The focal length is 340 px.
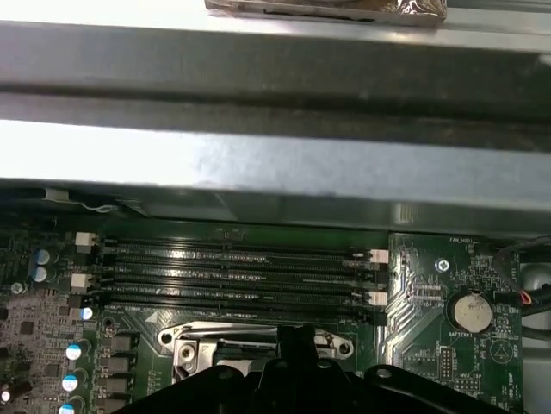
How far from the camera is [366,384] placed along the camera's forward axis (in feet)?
0.347

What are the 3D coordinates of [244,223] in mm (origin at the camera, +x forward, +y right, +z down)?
(186, -15, 7)

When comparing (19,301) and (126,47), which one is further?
(19,301)

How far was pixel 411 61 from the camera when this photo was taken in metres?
0.039

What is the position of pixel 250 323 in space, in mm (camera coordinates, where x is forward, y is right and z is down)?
(180, -12, 59)

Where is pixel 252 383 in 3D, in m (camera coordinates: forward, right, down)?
(0.108, -0.007, 0.055)

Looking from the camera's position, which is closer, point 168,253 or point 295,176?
point 295,176

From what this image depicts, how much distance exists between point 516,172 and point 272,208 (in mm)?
120

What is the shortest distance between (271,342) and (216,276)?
0.045 meters

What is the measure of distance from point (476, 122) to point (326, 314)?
15.5 centimetres

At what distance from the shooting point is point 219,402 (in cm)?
9.6

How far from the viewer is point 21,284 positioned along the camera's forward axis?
182 millimetres

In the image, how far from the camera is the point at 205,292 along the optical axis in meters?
0.182

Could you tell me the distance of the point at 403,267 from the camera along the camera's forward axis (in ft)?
0.608

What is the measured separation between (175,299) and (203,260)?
2.6 cm

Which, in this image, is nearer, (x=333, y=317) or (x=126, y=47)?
(x=126, y=47)

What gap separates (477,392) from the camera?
178mm

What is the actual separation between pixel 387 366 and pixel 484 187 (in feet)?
0.298

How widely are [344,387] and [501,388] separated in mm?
137

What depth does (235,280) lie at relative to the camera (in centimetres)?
18.2

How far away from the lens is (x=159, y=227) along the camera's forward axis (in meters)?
0.186
